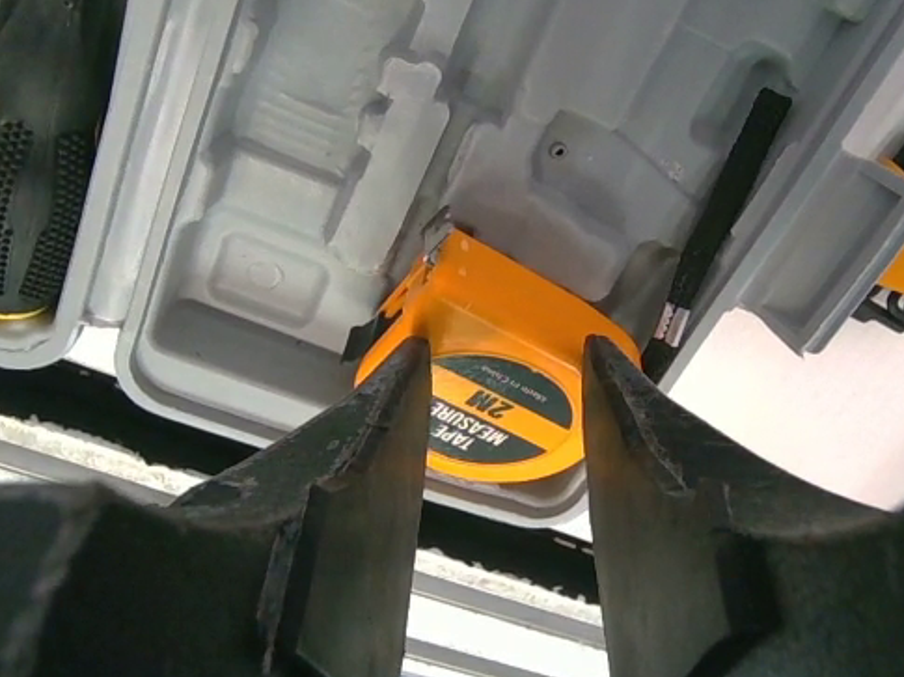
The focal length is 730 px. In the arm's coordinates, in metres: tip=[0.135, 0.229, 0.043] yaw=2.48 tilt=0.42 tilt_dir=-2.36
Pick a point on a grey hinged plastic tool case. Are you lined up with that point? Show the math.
Grey hinged plastic tool case: pixel (520, 23)
Spot straight below the gripper: (503, 346)
Error right in the picture ≈ 0.005 m
Error up in the picture ≈ 0.059 m
Picture right, in the arm's axes = (cos(yaw), sin(yaw)) = (cos(2.48), sin(2.48)) = (-0.789, 0.614)
Picture up, in the arm's axes = (-sin(yaw), cos(yaw)) = (-0.614, -0.789)
Move = error right × picture right + error up × picture up = 0.005 × (-0.789, 0.614) + 0.059 × (-0.614, -0.789) = (-0.040, -0.043) m
Target = tip + move = (0.135, 0.229) + (-0.040, -0.043) = (0.095, 0.186) m
Length of the move = √((-0.040)² + (-0.043)²) = 0.059 m
Lined up (within 0.02 m)? 0.059 ≥ 0.02, so no
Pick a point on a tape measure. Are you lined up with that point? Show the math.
Tape measure: pixel (504, 331)
Spot straight below the gripper: (503, 346)
Error right in the picture ≈ 0.000 m
Error up in the picture ≈ 0.004 m
Picture right, in the arm's axes = (cos(yaw), sin(yaw)) = (cos(2.48), sin(2.48)) = (-0.789, 0.614)
Picture up, in the arm's axes = (-sin(yaw), cos(yaw)) = (-0.614, -0.789)
Move = error right × picture right + error up × picture up = 0.000 × (-0.789, 0.614) + 0.004 × (-0.614, -0.789) = (-0.002, -0.003) m
Target = tip + move = (0.135, 0.229) + (-0.002, -0.003) = (0.133, 0.226) m
Length of the move = √((-0.002)² + (-0.003)²) = 0.004 m
Lined up (within 0.02 m)? 0.004 < 0.02, so yes
